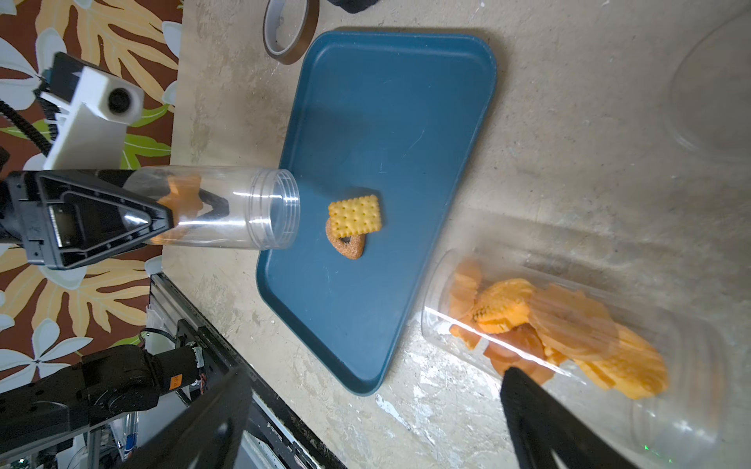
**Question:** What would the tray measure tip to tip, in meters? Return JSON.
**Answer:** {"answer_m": 0.310}

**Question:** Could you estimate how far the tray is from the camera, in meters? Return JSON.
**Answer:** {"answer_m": 0.243}

